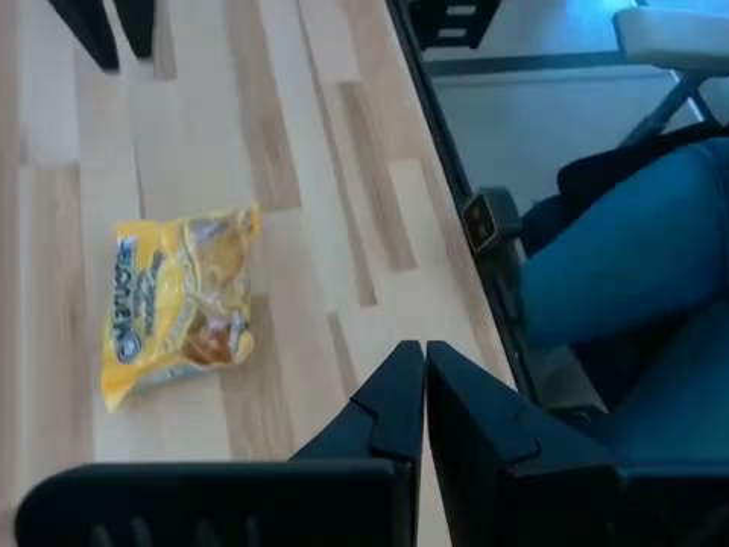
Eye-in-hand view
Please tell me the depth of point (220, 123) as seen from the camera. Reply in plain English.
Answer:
Point (220, 123) lies at roughly 45.6 centimetres from the camera.
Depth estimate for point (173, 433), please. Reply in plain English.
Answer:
Point (173, 433) appears at a camera distance of 35.0 centimetres.
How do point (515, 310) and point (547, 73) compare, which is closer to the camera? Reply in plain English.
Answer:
Measured from the camera, the closer of point (515, 310) and point (547, 73) is point (515, 310).
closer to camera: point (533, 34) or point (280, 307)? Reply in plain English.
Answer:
Between point (533, 34) and point (280, 307), the lens is nearest to point (280, 307).
